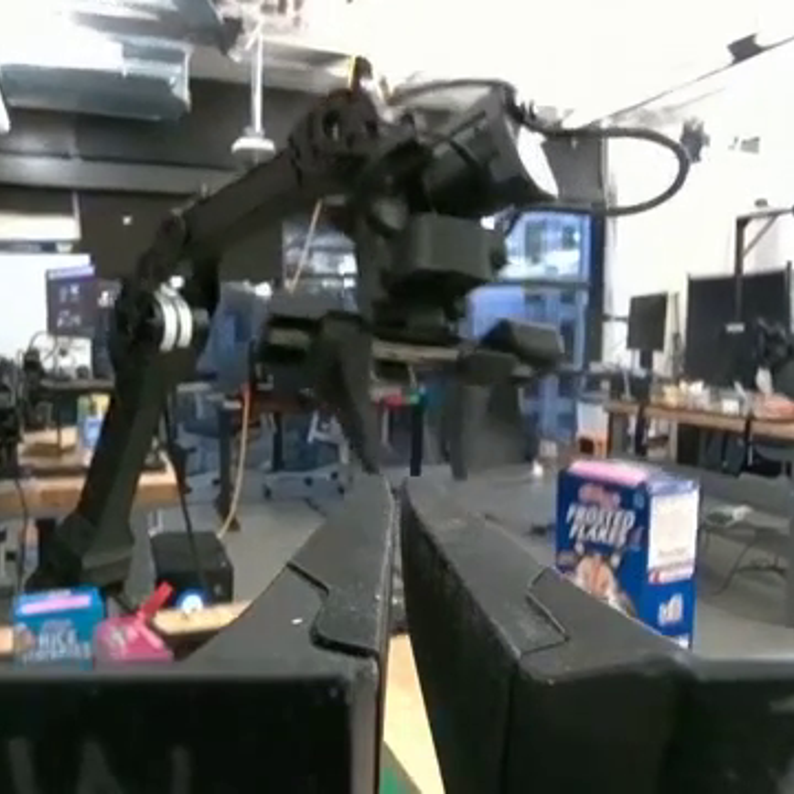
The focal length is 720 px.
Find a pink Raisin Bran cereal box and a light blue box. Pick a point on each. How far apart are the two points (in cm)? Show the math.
Pink Raisin Bran cereal box: at (625, 510), depth ≈ 40.9 cm
Light blue box: at (58, 616), depth ≈ 60.9 cm
Offset in the image plane ≈ 42.1 cm
Depth offset = 60.9 - 40.9 = 20.0 cm
Total distance = √(offset in the image plane² + depth offset²) = √(42.1² + 20.0²) = 46.6 cm
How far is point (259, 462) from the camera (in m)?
4.660
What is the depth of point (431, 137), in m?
0.426
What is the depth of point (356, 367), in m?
0.394
